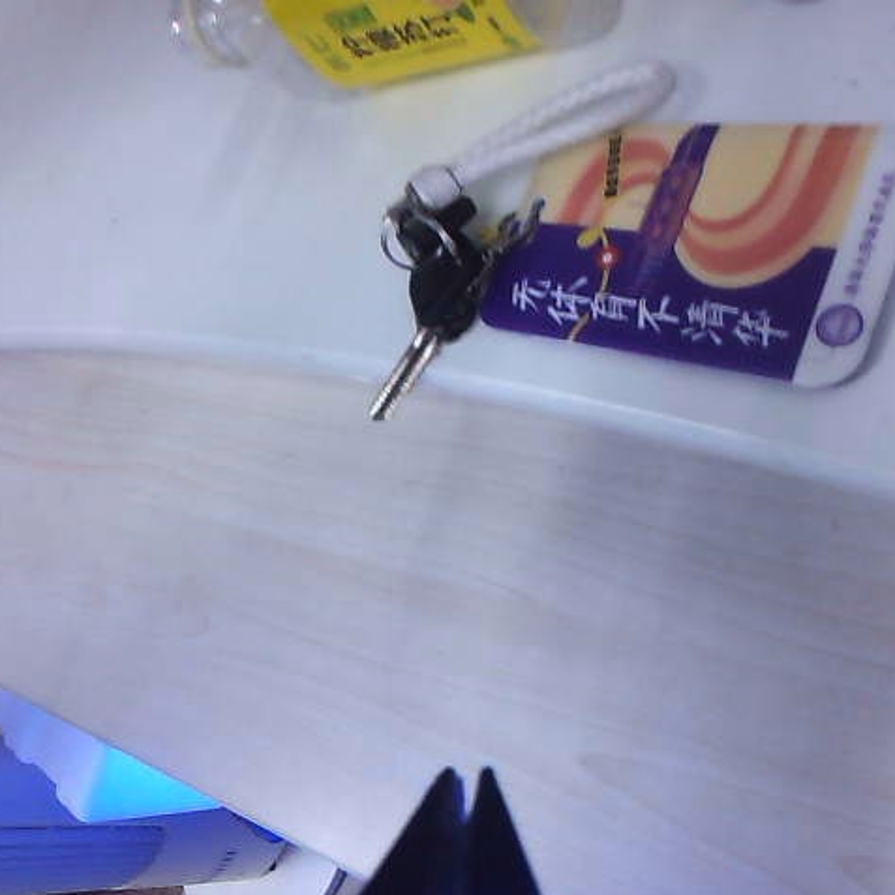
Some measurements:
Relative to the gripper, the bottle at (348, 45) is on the left.
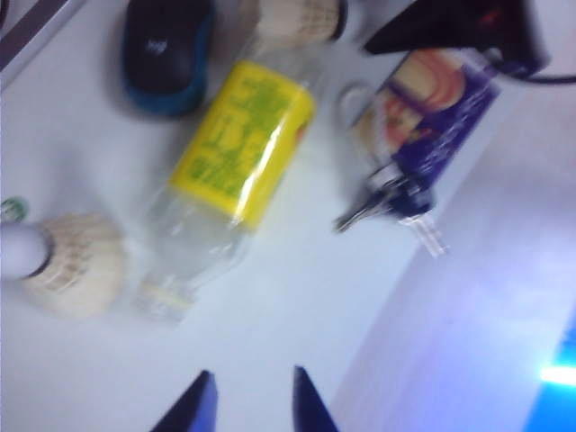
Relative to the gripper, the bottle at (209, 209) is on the left.
